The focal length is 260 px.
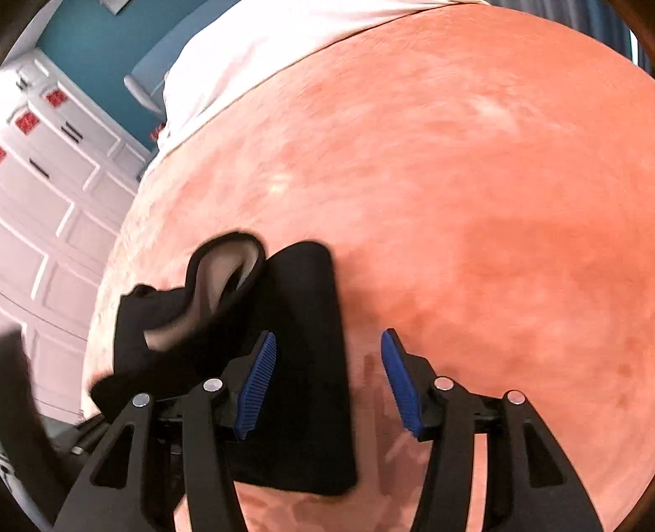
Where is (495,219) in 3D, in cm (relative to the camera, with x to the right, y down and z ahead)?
(11.5, -3.2, 14.4)

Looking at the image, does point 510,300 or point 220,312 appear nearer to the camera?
point 510,300

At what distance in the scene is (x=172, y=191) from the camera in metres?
0.506

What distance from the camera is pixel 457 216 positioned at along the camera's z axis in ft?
0.524

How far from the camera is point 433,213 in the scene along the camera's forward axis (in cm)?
17.0

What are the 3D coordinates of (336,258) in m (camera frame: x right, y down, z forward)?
(0.007, -0.006, 0.193)

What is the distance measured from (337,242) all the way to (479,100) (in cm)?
23.0

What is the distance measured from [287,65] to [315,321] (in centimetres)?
84.7

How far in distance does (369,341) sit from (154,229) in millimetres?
510

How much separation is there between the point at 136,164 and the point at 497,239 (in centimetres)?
222.9

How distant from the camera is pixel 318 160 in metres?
0.264

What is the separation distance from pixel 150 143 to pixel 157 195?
5.203 feet

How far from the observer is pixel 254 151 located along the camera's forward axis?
361 millimetres

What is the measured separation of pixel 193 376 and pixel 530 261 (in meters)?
0.238

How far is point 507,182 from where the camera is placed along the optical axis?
150 mm

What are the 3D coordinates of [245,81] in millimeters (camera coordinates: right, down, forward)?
(-282, -645, 681)

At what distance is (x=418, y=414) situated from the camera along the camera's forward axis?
0.209 feet

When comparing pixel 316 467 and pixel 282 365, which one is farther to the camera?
pixel 282 365

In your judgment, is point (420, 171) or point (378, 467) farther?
point (420, 171)

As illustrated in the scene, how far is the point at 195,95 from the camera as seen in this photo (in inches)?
28.96

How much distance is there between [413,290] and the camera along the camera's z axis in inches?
6.05

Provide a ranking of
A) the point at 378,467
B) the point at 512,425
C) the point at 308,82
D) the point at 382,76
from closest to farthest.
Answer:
1. the point at 512,425
2. the point at 378,467
3. the point at 382,76
4. the point at 308,82

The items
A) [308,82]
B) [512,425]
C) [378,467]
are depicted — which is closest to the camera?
[512,425]
